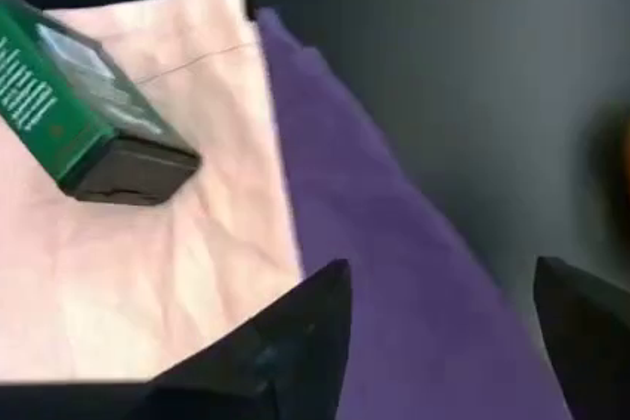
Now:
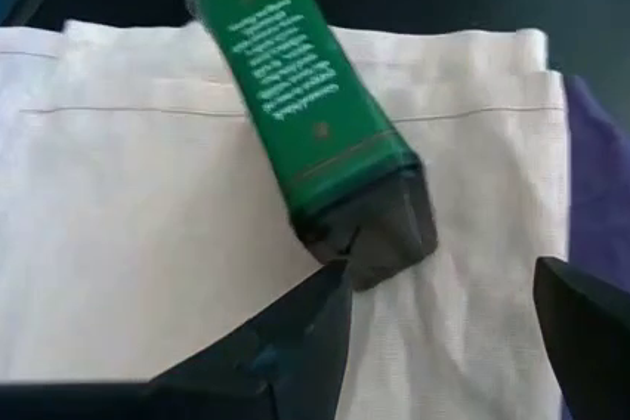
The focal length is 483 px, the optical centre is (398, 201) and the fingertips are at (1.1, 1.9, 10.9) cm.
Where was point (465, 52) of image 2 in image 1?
[182, 10]
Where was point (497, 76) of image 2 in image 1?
[206, 25]
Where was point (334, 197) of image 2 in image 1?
[79, 169]
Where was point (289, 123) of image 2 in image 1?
[35, 131]
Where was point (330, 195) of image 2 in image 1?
[76, 169]
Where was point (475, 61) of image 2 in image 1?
[191, 15]
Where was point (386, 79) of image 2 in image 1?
[132, 45]
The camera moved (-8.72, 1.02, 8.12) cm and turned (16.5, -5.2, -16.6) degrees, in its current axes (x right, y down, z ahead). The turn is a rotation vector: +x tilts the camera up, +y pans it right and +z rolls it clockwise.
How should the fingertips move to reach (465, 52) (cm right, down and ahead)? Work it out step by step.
Match in image 1: (182, 10)
Lens distortion: small
Without the rotation = (182, 10) rotated by (-16.5, 5.2, 16.6) degrees = (284, 119)
Shift in x = 284 - 465 = -181 px
Pixels from centre = 284 - 398 = -114 px
Depth = (focal length * move right - pixels from centre * move ahead) / shift = (483 * (-8.72) - (-114) * 8.12) / (-181) = (-4211.76 - (-925.68)) / (-181) = -3286.08 / (-181) = 18.2 cm
Right of the camera = (x - centre x) * depth / focal length = (465 - 398) * 18.2 / 483 = 2.5 cm
Down from the camera = (y - centre y) * depth / focal length = (52 - 201) * 18.2 / 483 = -5.6 cm
From the fingertips = (right, down, depth) - fingertips = (2.5, -5.6, 18.2) - (1.1, 1.9, 10.9) = (1.4, -7.5, 7.3) cm
Would the fingertips close on that exact spot? no
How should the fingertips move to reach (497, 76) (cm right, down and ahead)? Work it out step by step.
Match in image 1: (206, 25)
Lens distortion: small
Without the rotation = (206, 25) rotated by (-16.5, 5.2, 16.6) degrees = (299, 136)
Shift in x = 299 - 497 = -198 px
Pixels from centre = 299 - 398 = -99 px
Depth = (focal length * move right - pixels from centre * move ahead) / shift = (483 * (-8.72) - (-99) * 8.12) / (-198) = (-4211.76 - (-803.88)) / (-198) = -3407.88 / (-198) = 17.2 cm
Right of the camera = (x - centre x) * depth / focal length = (497 - 398) * 17.2 / 483 = 3.5 cm
Down from the camera = (y - centre y) * depth / focal length = (76 - 201) * 17.2 / 483 = -4.5 cm
From the fingertips = (right, down, depth) - fingertips = (3.5, -4.5, 17.2) - (1.1, 1.9, 10.9) = (2.4, -6.4, 6.3) cm
Would the fingertips close on that exact spot? no
